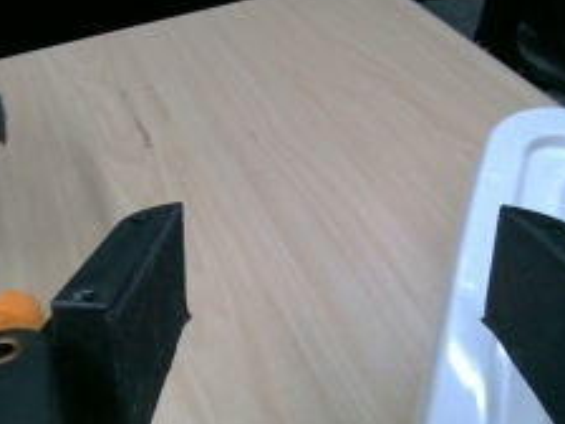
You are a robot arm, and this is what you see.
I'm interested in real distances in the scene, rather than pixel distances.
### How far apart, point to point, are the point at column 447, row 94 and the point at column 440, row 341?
roughly 36.1 centimeters

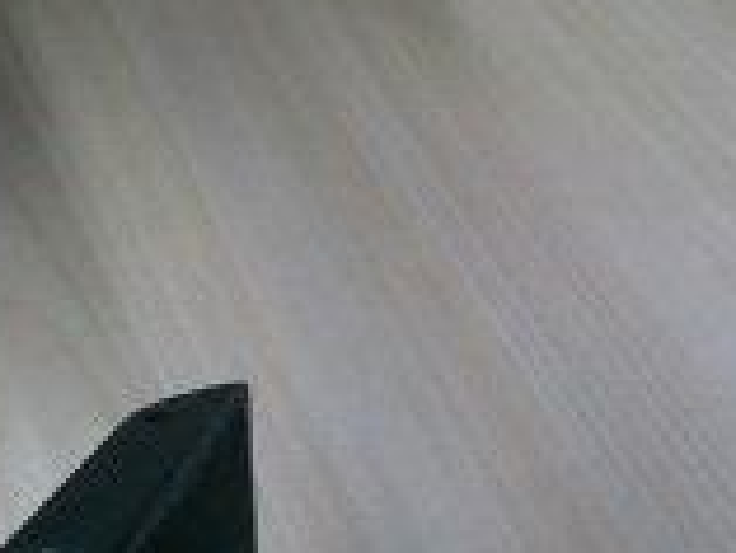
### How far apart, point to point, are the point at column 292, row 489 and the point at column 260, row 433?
roughly 1.1 centimeters

